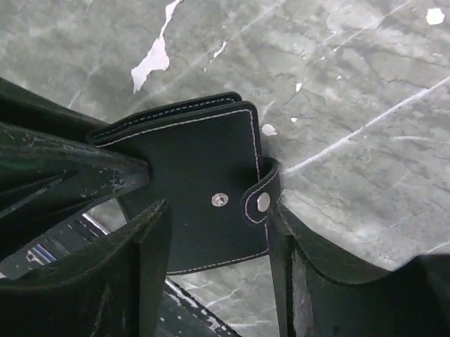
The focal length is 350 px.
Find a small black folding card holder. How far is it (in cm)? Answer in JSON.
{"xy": [199, 145], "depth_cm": 16.4}
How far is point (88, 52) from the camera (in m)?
0.225
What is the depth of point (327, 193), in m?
0.198
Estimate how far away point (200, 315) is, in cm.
25.4
